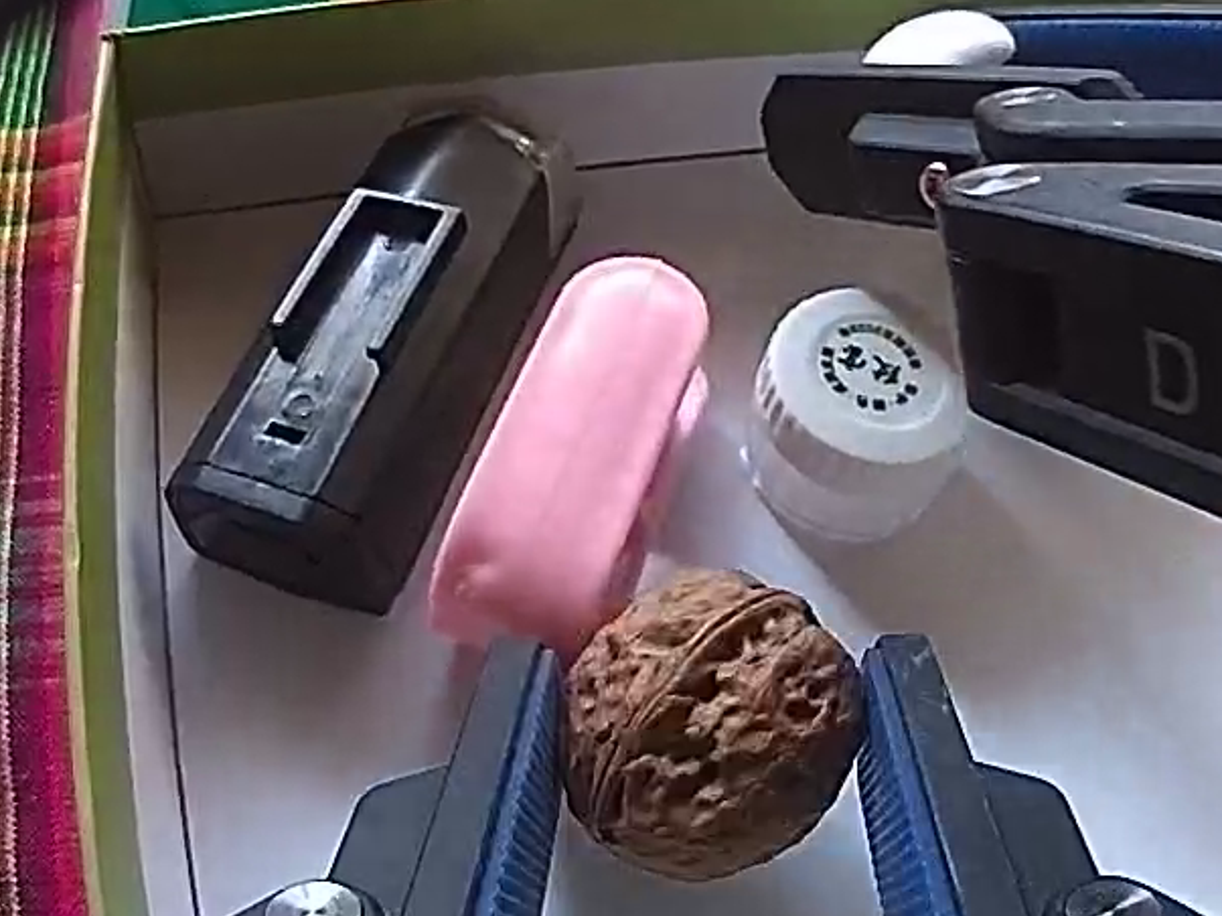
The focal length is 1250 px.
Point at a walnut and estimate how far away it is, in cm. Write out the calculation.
Position in the image: (712, 738)
Endpoints: (590, 828), (824, 628)
Size in pixels = sqrt((824 - 590)^2 + (828 - 628)^2) = 308 px
Actual size: about 2.9 cm
Distance from the camera = focal length * actual size / size in pixels = 1250 * 2.9 / 308 = 11.8 cm
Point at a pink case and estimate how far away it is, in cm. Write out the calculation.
Position in the image: (544, 548)
Endpoints: (493, 426), (662, 492)
Size in pixels = sqrt((662 - 493)^2 + (492 - 426)^2) = 181 px
Actual size: about 1.9 cm
Distance from the camera = focal length * actual size / size in pixels = 1250 * 1.9 / 181 = 13.1 cm
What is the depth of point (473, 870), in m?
0.084
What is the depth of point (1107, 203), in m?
0.082
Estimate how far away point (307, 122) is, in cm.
16.4
